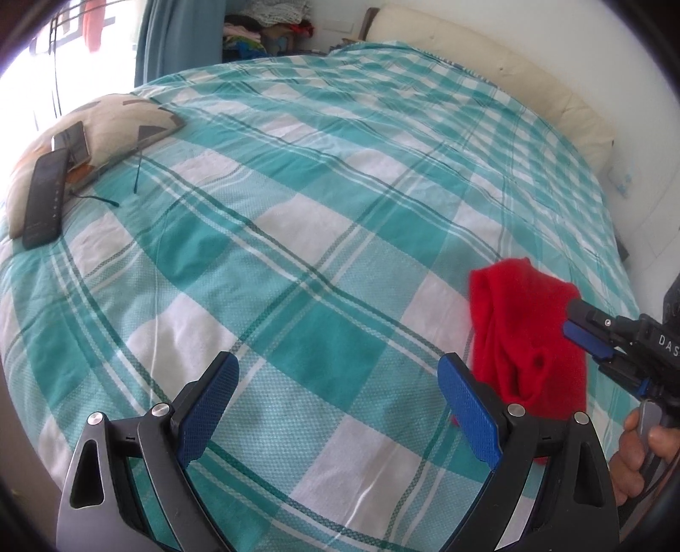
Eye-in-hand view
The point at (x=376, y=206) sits 0.29 m from the camera.
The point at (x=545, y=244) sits 0.35 m from the camera.
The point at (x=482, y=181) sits 0.42 m from the camera.
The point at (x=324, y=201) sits 0.28 m from the camera.
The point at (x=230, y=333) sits 0.18 m from the camera.
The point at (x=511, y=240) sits 0.32 m from the camera.
